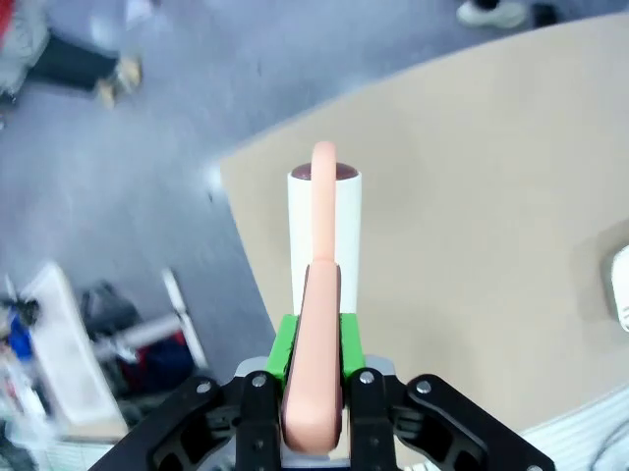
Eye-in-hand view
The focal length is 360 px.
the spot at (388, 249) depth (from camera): 20in
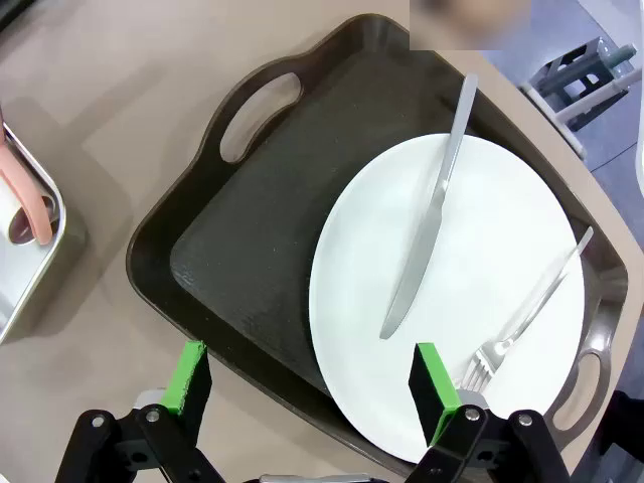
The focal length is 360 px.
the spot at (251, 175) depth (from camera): 10in
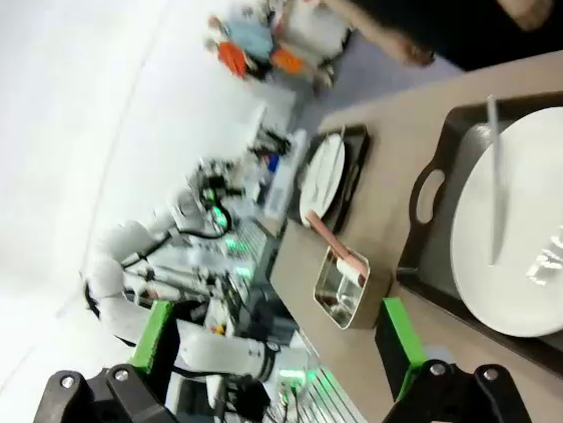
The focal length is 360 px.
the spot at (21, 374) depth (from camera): 113in
